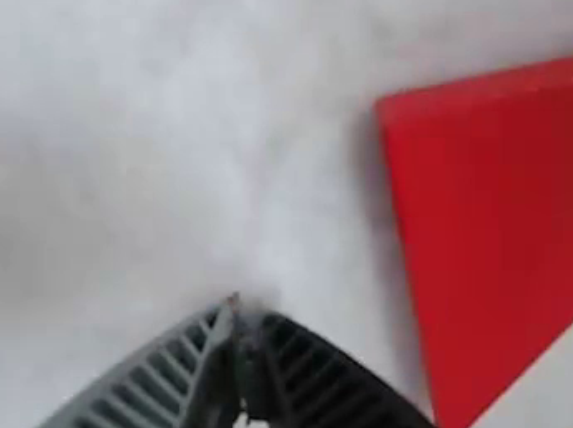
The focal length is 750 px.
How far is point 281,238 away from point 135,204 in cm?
2.5

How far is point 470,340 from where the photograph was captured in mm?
129

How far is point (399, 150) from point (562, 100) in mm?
25

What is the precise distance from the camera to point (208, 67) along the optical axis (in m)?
0.115

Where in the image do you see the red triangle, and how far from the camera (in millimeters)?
[552, 183], 115 millimeters

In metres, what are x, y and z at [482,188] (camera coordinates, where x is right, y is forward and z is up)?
(0.030, 0.115, 0.004)

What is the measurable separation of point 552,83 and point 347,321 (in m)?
0.055

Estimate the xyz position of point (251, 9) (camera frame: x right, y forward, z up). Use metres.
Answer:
(-0.005, 0.111, 0.031)

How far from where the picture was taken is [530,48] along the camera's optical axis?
11.4 cm

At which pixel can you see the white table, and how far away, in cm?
(55, 42), 11.4 cm

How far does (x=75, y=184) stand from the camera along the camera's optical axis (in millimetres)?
125

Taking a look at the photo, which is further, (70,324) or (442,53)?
(70,324)

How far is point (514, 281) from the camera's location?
0.123 m

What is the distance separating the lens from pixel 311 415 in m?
0.103

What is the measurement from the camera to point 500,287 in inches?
4.87

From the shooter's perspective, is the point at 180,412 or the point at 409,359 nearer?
the point at 180,412

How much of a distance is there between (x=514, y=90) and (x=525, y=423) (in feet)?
0.235

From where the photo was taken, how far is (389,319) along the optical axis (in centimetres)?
13.7
